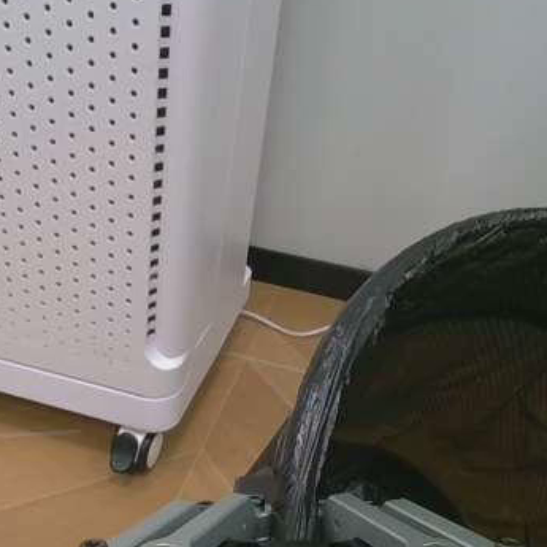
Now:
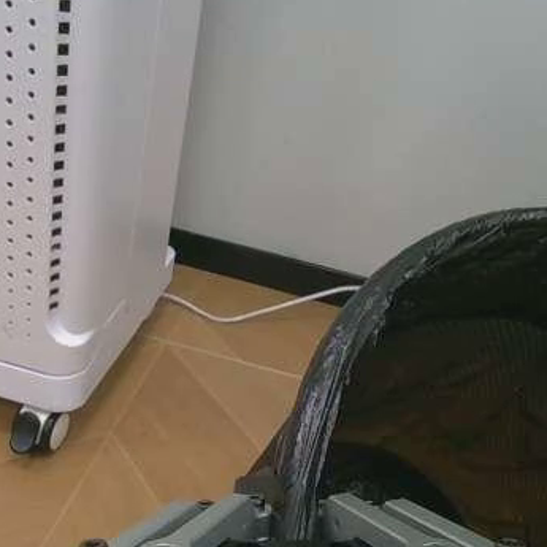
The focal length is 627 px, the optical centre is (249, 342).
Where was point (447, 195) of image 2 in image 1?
[522, 202]
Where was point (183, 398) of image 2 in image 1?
[267, 414]
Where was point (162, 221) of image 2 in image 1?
[241, 240]
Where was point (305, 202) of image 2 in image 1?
[376, 214]
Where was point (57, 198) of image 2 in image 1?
[155, 232]
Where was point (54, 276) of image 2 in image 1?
[152, 303]
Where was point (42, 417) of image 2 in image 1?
[138, 437]
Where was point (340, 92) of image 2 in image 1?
[409, 105]
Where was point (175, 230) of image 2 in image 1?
[253, 248]
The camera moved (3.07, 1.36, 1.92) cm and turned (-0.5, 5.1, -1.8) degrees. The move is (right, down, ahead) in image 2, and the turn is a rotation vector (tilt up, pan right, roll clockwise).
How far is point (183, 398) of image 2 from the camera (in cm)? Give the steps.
In image 1: (267, 414)
Lens distortion: small
Corrected for the turn = (267, 414) rotated by (0.5, -5.1, 1.8) degrees = (209, 408)
Disparity in x = 209 - 183 = 26 px
Pixels from centre = 209 - 249 = -40 px
Depth = (focal length · move right - pixels from centre · move ahead) / disparity = (627 · 3.07 - (-40) · 1.92) / 26 = (1924.89 - (-76.8)) / 26 = 2001.69 / 26 = 77.0 cm
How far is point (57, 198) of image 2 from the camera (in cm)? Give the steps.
In image 1: (155, 232)
Lens distortion: small
Corrected for the turn = (155, 232) rotated by (0.5, -5.1, 1.8) degrees = (101, 221)
Disparity in x = 101 - 57 = 44 px
Pixels from centre = 101 - 249 = -148 px
Depth = (focal length · move right - pixels from centre · move ahead) / disparity = (627 · 3.07 - (-148) · 1.92) / 44 = (1924.89 - (-284.16)) / 44 = 2209.05 / 44 = 50.2 cm
